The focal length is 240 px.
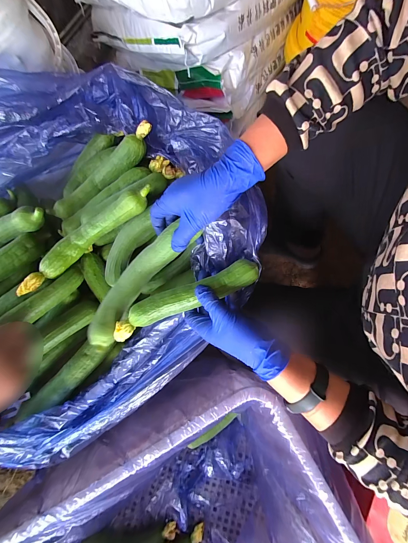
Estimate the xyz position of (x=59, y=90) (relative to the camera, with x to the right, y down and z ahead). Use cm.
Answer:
(-24.1, -30.2, 39.6)

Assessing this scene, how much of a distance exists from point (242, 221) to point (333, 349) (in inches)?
10.28

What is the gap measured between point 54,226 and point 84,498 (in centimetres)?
44.3

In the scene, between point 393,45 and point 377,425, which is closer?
point 393,45

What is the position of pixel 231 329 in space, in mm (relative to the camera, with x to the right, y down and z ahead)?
(34, 73, 301)

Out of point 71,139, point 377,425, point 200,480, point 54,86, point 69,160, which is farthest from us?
point 200,480

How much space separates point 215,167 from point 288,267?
1.765 ft

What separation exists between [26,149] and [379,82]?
1.691 ft

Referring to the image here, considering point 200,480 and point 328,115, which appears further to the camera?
point 200,480

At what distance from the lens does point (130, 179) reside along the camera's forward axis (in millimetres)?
422

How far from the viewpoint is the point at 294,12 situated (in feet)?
2.070

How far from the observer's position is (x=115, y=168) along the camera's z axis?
43.2cm

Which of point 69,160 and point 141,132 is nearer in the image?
point 141,132

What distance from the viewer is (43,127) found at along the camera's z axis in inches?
15.39

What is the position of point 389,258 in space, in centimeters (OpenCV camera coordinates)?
(18.1, -1.3, 23.1)

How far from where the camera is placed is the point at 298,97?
0.856 ft

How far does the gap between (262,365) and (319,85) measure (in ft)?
1.057

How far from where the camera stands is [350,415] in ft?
0.897

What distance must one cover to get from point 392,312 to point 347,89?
0.787ft

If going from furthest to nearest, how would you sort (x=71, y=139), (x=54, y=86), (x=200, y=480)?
(x=200, y=480), (x=71, y=139), (x=54, y=86)

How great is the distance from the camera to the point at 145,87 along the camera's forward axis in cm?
40.9

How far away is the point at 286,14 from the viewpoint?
0.598m

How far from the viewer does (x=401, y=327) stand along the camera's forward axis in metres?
0.217
